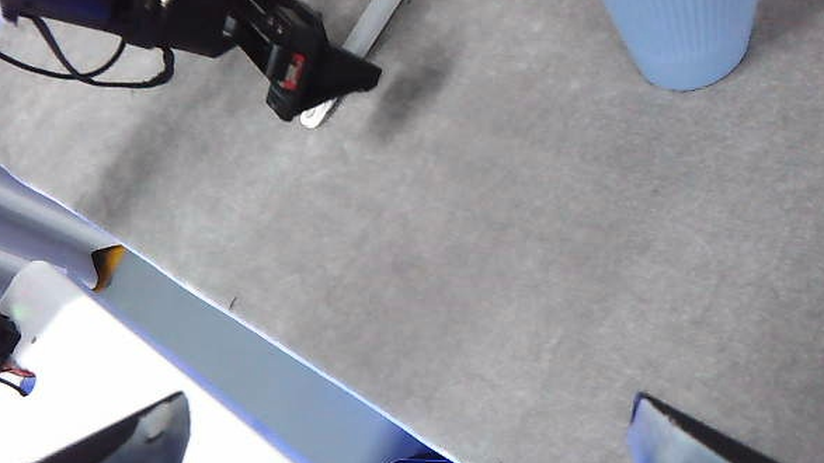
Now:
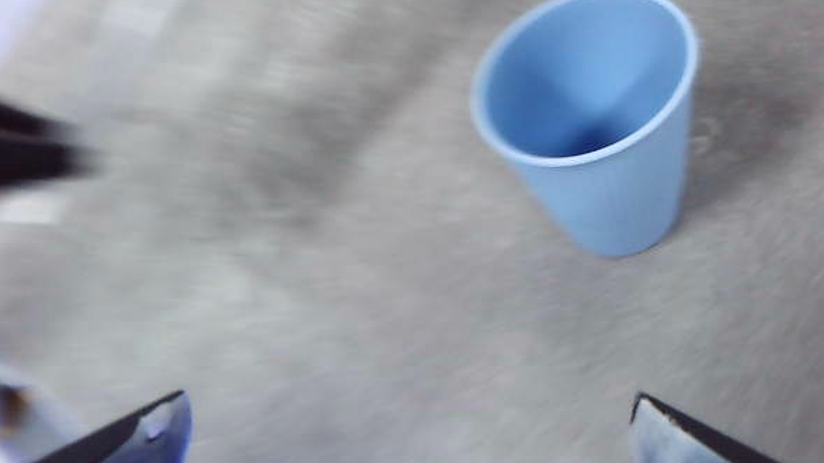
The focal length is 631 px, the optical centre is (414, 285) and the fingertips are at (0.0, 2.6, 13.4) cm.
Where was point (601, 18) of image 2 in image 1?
out of view
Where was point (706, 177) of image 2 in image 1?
[777, 13]
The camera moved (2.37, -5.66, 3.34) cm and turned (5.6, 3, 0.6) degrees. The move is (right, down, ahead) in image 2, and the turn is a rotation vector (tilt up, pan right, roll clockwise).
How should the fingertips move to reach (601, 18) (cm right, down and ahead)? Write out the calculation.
In image 1: out of view, so can't triangulate
Estimated depth ≈ 25.8 cm
Right of the camera = (x - centre x) × depth / focal length = (601 - 414) × 25.8 / 631 = 7.6 cm
Down from the camera = (y - centre y) × depth / focal length = (18 - 285) × 25.8 / 631 = -10.9 cm
From the fingertips = (right, down, depth) - fingertips = (7.6, -10.9, 25.8) - (0.0, 2.6, 13.4) = (7.6, -13.5, 12.4) cm
Would closing now pinch that exact spot? no
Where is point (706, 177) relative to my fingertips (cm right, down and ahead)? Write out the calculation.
In image 1: (777, 13)
Lens distortion: small
With the camera's turn undone = (777, 13) rotated by (-5.6, -3, -0.6) degrees = (720, 86)
Disparity in y = 86 - 177 = -91 px
Pixels from centre = 86 - 285 = -199 px
Depth = (focal length × move down - pixels from centre × move ahead) / disparity = (631 × (-5.66) - (-199) × 3.34) / (-91) = (-3571.46 - (-664.66)) / (-91) = -2906.8 / (-91) = 31.9 cm
Right of the camera = (x - centre x) × depth / focal length = (706 - 414) × 31.9 / 631 = 14.8 cm
Down from the camera = (y - centre y) × depth / focal length = (177 - 285) × 31.9 / 631 = -5.5 cm
From the fingertips = (right, down, depth) - fingertips = (14.8, -5.5, 31.9) - (0.0, 2.6, 13.4) = (14.8, -8.1, 18.5) cm
Would closing now pinch that exact spot? no
